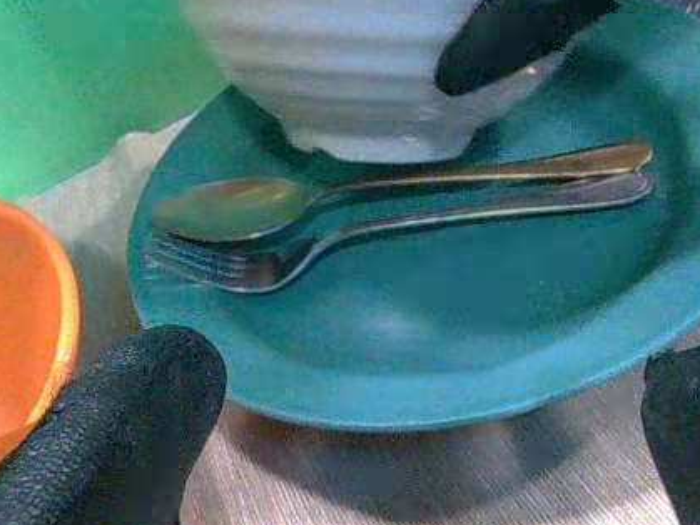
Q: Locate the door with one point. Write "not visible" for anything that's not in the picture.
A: not visible
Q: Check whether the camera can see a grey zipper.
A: No
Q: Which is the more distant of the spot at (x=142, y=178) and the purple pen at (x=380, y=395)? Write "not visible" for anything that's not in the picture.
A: not visible
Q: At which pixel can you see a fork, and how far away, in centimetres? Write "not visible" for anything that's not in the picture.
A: (x=249, y=254), 24 centimetres
